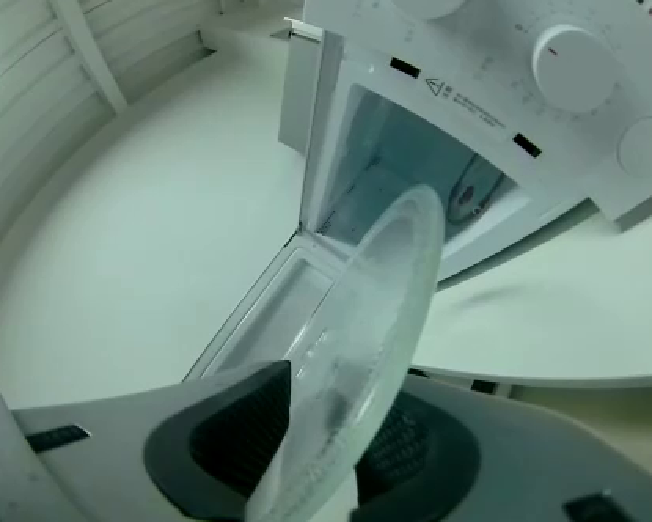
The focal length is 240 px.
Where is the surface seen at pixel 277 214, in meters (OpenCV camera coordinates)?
(-0.232, -0.220, 1.104)

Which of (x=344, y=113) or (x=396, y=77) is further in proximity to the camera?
(x=344, y=113)

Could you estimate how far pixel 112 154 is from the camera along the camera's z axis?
116.9 cm

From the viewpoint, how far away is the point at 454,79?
11.0 cm

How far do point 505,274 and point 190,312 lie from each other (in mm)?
1055

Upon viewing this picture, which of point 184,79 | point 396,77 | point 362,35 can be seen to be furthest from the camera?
point 184,79

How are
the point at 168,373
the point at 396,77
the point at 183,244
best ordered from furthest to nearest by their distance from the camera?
the point at 183,244, the point at 168,373, the point at 396,77

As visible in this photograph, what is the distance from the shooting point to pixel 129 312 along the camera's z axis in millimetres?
886

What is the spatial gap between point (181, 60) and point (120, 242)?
190.5cm

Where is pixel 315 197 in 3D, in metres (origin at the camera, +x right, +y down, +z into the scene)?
(-0.016, -0.096, 0.349)

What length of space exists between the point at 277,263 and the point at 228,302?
0.644m

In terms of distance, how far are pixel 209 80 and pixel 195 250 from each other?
4.907ft

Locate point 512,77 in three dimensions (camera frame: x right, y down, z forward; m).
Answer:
(0.104, -0.099, 0.090)

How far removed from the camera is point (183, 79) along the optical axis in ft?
4.893

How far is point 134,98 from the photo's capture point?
1364 millimetres

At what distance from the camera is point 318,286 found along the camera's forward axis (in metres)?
0.426

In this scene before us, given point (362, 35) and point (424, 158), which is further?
point (424, 158)

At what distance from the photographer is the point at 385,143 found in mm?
496

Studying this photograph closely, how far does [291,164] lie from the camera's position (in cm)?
121.3

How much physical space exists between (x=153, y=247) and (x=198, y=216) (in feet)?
0.895

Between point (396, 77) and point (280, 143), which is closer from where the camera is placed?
point (396, 77)

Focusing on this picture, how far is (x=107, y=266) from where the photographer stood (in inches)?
36.91

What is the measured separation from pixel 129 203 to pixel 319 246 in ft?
4.160
